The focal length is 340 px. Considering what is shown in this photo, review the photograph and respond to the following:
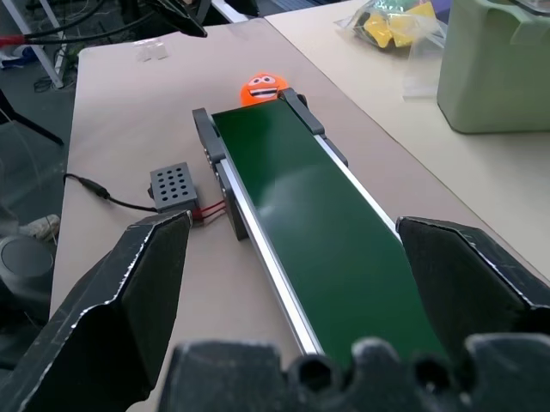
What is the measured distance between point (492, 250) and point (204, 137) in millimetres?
297

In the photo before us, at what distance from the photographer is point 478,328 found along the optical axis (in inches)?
2.64

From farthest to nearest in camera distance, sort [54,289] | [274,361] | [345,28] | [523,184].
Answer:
[345,28], [523,184], [54,289], [274,361]

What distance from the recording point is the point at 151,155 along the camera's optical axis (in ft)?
1.396

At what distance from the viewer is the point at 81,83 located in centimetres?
57.6

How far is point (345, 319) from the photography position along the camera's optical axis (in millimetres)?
198

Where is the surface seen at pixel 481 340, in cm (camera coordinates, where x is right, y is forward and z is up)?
(3.2, 5.1, -2.1)

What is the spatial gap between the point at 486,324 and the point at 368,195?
0.709 ft

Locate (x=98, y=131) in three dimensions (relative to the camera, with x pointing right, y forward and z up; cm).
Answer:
(-24.0, 47.0, 10.3)

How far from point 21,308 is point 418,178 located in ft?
1.570

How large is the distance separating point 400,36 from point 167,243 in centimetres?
60.3

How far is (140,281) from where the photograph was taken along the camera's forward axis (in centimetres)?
6.4

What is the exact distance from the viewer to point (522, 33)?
305mm

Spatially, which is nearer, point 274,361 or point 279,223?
point 274,361

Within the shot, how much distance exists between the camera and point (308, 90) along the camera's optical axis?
0.537 meters

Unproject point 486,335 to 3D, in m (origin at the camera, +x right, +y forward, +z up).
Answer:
(0.042, 0.065, -0.025)

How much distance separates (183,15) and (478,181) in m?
0.377

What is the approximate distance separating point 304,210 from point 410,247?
0.169 metres

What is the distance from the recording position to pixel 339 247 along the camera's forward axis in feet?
0.778

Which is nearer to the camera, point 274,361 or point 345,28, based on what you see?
point 274,361

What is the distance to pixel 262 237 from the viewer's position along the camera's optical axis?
9.56 inches

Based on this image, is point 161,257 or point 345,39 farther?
point 345,39

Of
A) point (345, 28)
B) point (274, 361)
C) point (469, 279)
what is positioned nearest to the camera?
point (274, 361)
